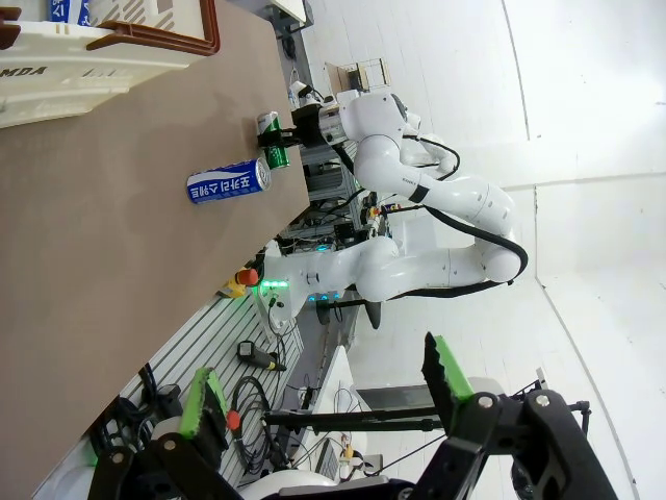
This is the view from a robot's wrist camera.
[request] How far into the scene is the blue can located at x=246, y=177, counting from the camera? Reply in plain English.
[reply] Roughly 0.558 m.
[request] Not the length, the width: how wide is the blue can located at x=246, y=177? Reply in plain English.
[reply] About 0.048 m.
[request] Compute the norm of the vector from the green can located at x=266, y=122 to the blue can located at x=246, y=177. Reply in plain English.
[reply] They're about 0.333 m apart.
[request] How far away from the viewer does the green can located at x=266, y=122 sit? Reply in plain English.
[reply] 0.830 m or so.
